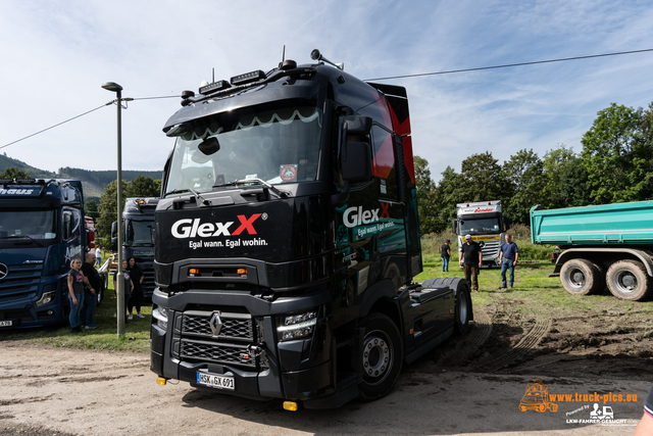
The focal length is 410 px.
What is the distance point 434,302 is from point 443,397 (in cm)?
174

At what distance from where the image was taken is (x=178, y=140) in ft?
15.4

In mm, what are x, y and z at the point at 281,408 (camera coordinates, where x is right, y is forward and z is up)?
(-488, 4387, -2053)

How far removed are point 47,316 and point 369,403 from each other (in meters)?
8.50

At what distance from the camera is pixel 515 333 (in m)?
7.72

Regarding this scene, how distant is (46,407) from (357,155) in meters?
4.58

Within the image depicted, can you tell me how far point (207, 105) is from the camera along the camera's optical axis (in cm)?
441

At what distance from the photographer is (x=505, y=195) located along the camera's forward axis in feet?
172

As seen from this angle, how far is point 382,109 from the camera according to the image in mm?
5145

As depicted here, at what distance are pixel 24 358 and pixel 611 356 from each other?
9.71 metres

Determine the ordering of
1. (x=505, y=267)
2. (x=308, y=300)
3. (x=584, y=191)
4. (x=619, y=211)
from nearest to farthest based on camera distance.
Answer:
1. (x=308, y=300)
2. (x=619, y=211)
3. (x=505, y=267)
4. (x=584, y=191)

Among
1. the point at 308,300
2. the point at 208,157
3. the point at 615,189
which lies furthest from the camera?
the point at 615,189

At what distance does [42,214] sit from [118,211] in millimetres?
2886

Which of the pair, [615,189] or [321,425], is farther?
[615,189]

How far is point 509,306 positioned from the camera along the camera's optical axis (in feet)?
34.5

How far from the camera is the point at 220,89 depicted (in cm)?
450

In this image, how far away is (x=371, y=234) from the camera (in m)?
4.48

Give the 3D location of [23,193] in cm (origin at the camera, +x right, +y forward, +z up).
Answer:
(-712, 960, 58)

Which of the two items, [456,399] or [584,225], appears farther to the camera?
[584,225]

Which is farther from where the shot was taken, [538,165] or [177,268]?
[538,165]

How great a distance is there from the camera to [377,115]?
4.96 m

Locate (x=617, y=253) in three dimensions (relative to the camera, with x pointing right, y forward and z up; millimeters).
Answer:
(7942, 11117, -974)

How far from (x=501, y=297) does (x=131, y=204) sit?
12.3 meters
